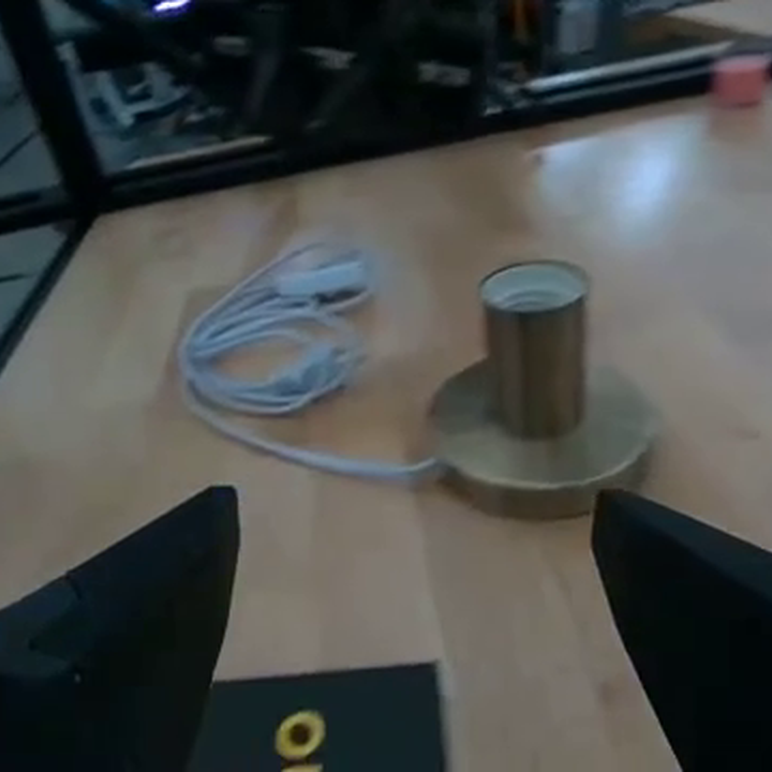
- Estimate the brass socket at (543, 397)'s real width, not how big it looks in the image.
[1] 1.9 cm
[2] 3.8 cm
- 2
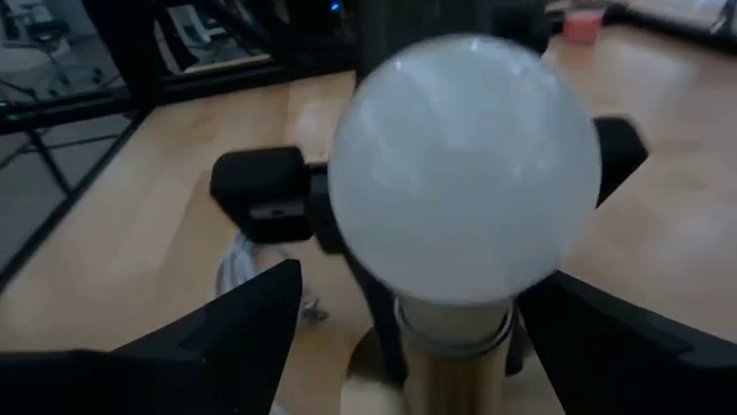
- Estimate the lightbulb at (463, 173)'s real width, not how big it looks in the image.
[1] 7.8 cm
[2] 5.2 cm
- 2
